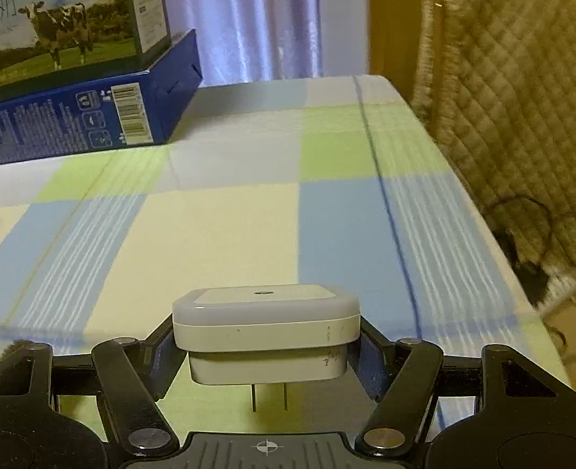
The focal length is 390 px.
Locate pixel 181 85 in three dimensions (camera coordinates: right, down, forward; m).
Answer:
(-0.142, -0.201, 0.502)

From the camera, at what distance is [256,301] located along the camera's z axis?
11.1 cm

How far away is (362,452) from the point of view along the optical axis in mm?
57

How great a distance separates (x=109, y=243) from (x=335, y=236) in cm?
18.9

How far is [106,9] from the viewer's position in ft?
1.119

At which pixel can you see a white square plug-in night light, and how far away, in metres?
(266, 328), 0.110 metres

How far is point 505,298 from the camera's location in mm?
248

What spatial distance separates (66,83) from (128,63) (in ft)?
0.279

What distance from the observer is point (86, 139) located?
1.436 ft

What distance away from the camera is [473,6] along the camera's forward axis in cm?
45.0

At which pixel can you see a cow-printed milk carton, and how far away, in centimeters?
(53, 1), 32.6 centimeters

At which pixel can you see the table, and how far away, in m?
(214,231), 0.322 m

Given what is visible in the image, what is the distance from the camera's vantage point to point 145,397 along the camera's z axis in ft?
0.226

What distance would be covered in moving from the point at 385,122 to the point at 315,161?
0.124 meters

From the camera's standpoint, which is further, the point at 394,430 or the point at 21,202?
the point at 21,202

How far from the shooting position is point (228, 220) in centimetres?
33.2

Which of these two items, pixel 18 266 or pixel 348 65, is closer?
pixel 18 266

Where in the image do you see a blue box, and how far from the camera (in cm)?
[91,113], 41.6 cm

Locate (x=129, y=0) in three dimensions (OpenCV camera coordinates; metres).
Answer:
(-0.163, -0.245, 0.344)

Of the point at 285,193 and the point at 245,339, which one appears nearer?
the point at 245,339

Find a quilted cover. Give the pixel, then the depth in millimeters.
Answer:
(519, 92), 514 millimeters

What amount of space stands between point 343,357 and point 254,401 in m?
0.115
